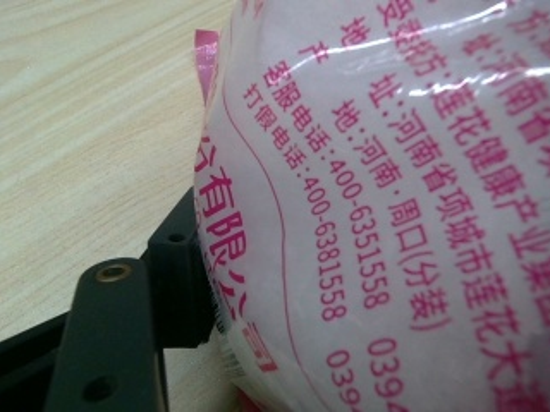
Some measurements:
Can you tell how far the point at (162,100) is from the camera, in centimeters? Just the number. 14.3
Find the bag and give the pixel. (461,213)
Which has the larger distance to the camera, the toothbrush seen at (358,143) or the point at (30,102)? not found
